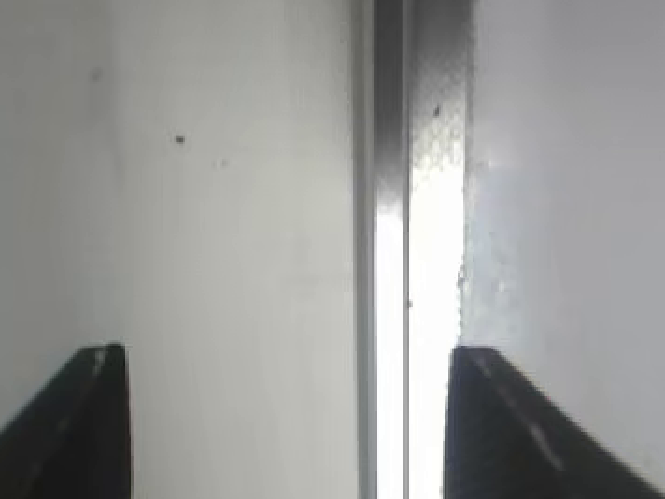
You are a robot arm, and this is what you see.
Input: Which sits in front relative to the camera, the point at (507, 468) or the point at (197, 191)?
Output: The point at (507, 468)
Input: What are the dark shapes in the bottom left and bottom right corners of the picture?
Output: They are the two fingers of a gripper.
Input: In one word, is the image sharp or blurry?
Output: Blurry
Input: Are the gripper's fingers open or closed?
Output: The gripper's fingers are open, with a gap between them.
